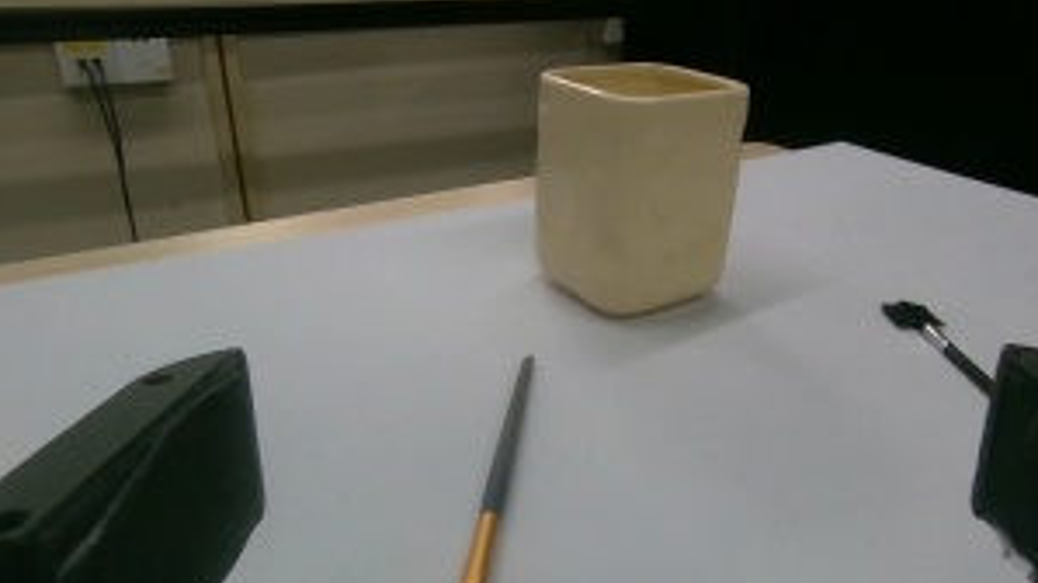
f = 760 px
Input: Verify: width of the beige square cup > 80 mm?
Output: yes
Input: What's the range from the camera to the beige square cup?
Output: roughly 328 mm
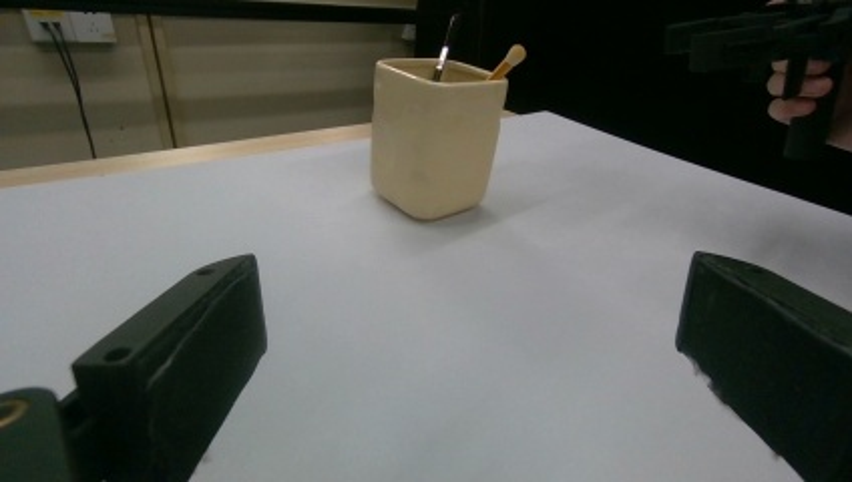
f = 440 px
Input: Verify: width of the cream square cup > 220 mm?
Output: no
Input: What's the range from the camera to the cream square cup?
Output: roughly 301 mm
